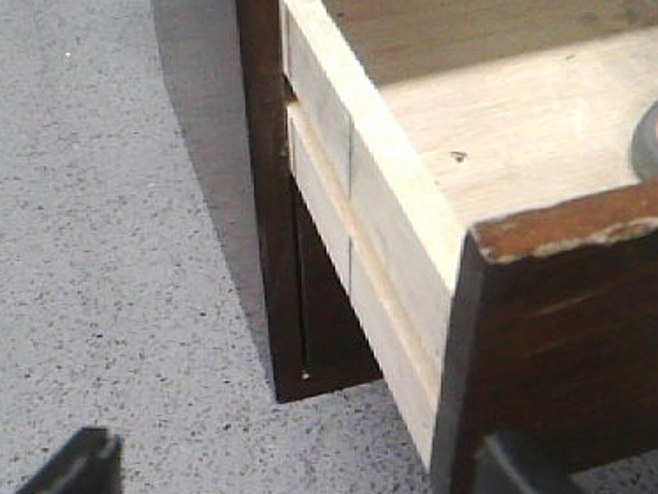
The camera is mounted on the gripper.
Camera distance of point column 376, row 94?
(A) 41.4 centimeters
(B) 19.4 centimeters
(B)

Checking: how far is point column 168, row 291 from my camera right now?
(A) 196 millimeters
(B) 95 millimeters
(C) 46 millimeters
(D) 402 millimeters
(D)

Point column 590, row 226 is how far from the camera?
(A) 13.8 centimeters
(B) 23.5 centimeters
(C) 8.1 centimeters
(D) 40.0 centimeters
(A)

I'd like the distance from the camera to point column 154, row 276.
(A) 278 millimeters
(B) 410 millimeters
(B)

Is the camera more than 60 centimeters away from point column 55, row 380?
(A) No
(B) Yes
(A)

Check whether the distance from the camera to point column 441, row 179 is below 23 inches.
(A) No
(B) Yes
(B)

